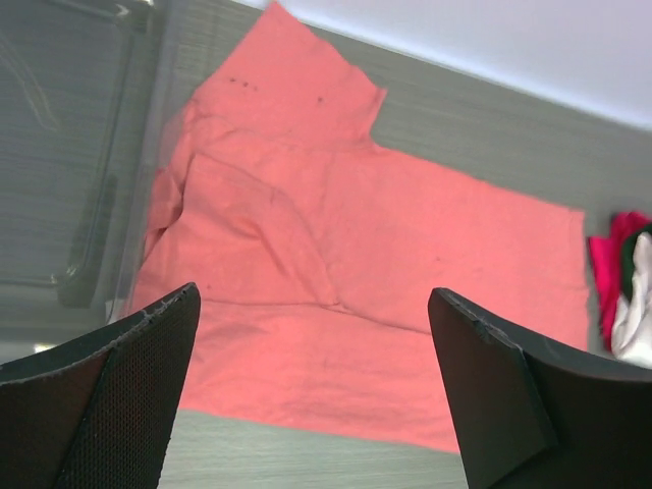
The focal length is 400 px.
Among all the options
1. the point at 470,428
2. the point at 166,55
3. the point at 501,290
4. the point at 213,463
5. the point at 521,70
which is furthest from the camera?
the point at 521,70

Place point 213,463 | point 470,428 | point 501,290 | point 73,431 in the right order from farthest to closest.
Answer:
point 501,290 > point 213,463 > point 470,428 > point 73,431

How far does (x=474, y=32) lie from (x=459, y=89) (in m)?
0.077

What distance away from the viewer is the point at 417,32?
0.531 meters

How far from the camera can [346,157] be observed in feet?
1.638

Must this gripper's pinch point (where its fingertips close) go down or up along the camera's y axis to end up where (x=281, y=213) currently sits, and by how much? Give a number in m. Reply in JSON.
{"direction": "up", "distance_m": 0.056}

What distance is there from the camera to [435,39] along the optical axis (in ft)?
1.777

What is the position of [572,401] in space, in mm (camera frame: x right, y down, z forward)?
(41, 26, 66)

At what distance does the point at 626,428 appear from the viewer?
56 millimetres

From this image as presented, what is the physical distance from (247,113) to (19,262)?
0.277 metres

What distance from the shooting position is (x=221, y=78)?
466 mm

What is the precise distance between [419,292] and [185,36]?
0.413m

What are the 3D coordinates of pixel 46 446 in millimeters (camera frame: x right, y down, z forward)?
(-46, 33, 65)

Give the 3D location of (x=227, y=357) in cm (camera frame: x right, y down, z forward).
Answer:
(-10.3, 11.4, 41.3)

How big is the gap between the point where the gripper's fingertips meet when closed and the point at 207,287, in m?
0.299

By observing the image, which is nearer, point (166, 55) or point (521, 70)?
point (166, 55)

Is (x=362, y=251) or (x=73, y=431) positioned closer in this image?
(x=73, y=431)

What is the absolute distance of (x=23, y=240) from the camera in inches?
14.76

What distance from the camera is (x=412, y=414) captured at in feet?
1.528

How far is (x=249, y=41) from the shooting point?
485 millimetres

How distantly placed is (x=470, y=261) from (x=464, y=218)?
0.192 ft

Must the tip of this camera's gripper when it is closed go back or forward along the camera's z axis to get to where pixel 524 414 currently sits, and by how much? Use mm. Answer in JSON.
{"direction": "back", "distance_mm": 67}

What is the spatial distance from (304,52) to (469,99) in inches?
9.87

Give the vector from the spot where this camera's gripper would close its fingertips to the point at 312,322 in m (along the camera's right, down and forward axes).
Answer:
(-0.013, 0.066, 0.299)

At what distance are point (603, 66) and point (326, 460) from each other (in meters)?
0.652

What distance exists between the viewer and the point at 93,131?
0.411 meters

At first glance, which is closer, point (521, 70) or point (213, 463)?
point (213, 463)
